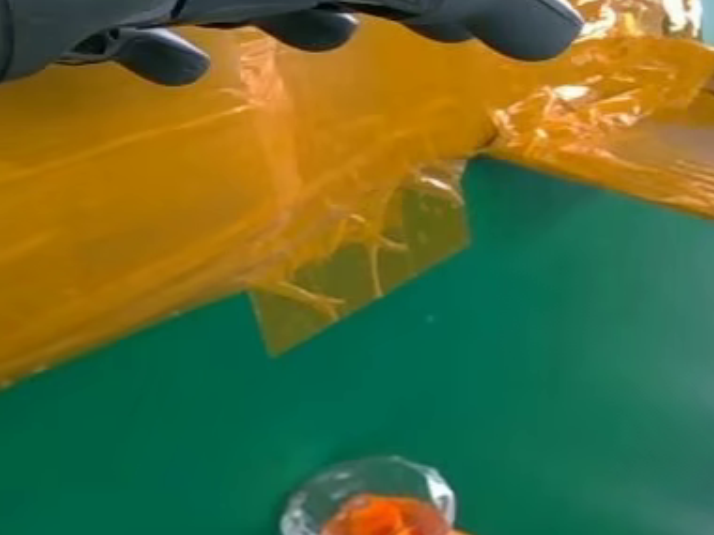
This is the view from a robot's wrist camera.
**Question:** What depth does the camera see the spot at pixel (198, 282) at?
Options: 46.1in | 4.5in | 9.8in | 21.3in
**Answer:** 9.8in

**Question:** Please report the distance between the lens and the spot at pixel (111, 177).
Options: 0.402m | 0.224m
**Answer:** 0.224m

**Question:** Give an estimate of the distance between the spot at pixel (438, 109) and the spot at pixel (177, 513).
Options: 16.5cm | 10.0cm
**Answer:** 16.5cm

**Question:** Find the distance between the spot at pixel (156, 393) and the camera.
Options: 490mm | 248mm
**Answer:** 248mm

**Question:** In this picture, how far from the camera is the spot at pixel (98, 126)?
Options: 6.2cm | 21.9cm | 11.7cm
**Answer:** 21.9cm

